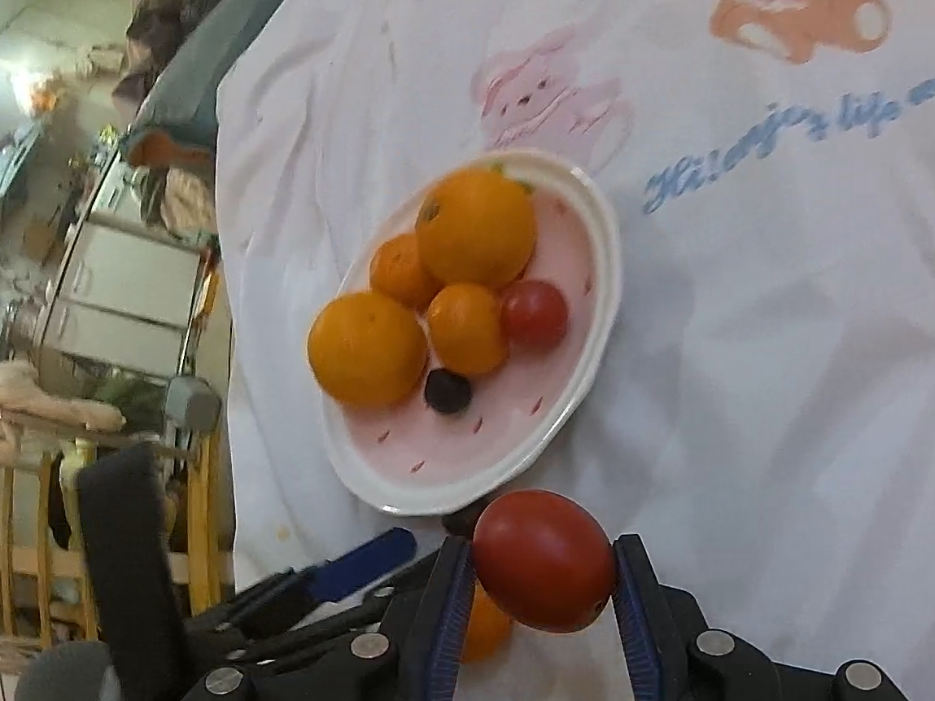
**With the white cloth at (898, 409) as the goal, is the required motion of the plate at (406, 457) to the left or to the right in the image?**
right

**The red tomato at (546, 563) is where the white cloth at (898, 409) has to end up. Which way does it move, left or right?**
left

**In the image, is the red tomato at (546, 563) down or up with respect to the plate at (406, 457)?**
down

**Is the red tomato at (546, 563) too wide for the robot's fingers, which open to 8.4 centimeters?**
no

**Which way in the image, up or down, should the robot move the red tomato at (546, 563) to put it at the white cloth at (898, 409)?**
up

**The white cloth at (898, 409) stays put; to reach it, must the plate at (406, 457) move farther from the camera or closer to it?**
closer

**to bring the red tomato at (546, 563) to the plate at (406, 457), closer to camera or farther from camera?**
farther

